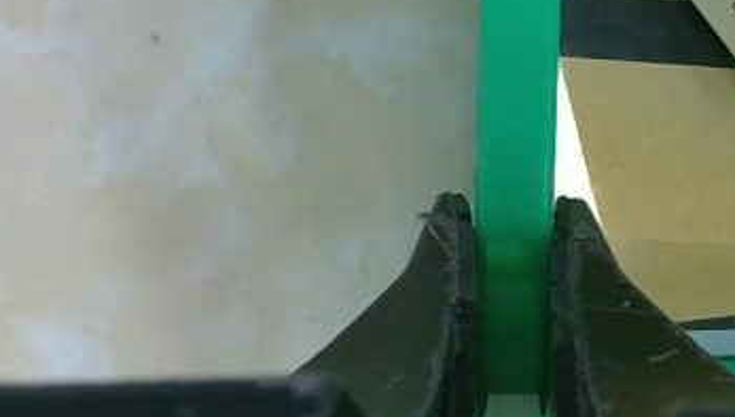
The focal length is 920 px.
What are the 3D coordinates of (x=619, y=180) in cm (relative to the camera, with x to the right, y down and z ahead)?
(5.0, -0.5, 17.6)

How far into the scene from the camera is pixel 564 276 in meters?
0.11

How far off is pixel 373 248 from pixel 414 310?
0.10 m

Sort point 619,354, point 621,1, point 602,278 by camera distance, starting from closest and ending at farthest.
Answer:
point 619,354 < point 602,278 < point 621,1

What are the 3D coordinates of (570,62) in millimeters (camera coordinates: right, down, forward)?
(39, -28, 172)

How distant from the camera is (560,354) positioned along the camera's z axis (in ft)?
0.36

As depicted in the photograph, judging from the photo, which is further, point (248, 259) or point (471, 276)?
point (248, 259)

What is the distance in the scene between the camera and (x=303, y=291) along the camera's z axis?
0.658 ft

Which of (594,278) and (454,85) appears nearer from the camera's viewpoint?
(594,278)

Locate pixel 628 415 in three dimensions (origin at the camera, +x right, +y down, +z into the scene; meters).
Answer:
(0.020, 0.016, 0.070)

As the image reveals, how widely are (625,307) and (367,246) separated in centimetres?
10.5

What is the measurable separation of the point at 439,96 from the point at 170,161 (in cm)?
5.7

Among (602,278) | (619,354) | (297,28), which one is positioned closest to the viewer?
(619,354)

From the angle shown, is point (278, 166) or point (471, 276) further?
point (278, 166)

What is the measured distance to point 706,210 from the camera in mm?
177

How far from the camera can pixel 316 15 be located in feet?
0.64

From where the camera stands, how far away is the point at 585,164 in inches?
6.91

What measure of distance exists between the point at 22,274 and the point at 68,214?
1.5 cm

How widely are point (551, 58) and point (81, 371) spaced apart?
0.12 metres

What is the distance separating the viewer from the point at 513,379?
0.13 metres

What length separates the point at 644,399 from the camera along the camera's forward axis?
7.4 centimetres

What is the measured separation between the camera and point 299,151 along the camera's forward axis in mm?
198

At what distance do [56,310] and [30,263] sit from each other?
0.035 ft
